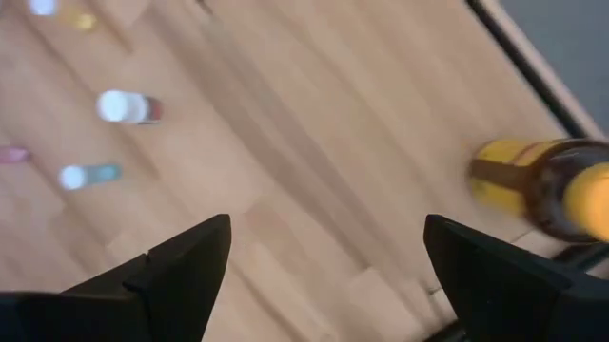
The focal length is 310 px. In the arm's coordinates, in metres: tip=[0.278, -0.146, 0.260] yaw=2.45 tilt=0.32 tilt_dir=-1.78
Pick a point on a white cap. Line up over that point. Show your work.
White cap: pixel (72, 176)
Going straight down, the gripper lands at: (343, 176)
Offset right in the picture ≈ -0.303 m
Offset up in the picture ≈ -0.002 m
Picture right, in the arm's axes = (cos(yaw), sin(yaw)) = (cos(2.45), sin(2.45)) = (-0.770, 0.638)
Picture up, in the arm's axes = (-sin(yaw), cos(yaw)) = (-0.638, -0.770)
Move = offset right × picture right + offset up × picture up = -0.303 × (-0.770, 0.638) + (-0.002) × (-0.638, -0.770) = (0.235, -0.192) m
Goal = tip + move = (0.278, -0.146) + (0.235, -0.192) = (0.513, -0.338) m
Distance to move = √(0.235² + (-0.192)²) = 0.303 m
Lined up before moving (within 0.02 m)? 0.303 ≥ 0.02, so no
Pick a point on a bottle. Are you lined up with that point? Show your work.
Bottle: pixel (542, 179)
Going straight down, the gripper lands at: (343, 176)
Offset right in the picture ≈ 0.134 m
Offset up in the picture ≈ 0.009 m
Picture right, in the arm's axes = (cos(yaw), sin(yaw)) = (cos(2.45), sin(2.45)) = (-0.770, 0.638)
Picture up, in the arm's axes = (-sin(yaw), cos(yaw)) = (-0.638, -0.770)
Move = offset right × picture right + offset up × picture up = 0.134 × (-0.770, 0.638) + 0.009 × (-0.638, -0.770) = (-0.109, 0.079) m
Goal = tip + move = (0.278, -0.146) + (-0.109, 0.079) = (0.169, -0.067) m
Distance to move = √((-0.109)² + 0.079²) = 0.135 m
Lined up (within 0.02 m)? 0.135 ≥ 0.02, so no
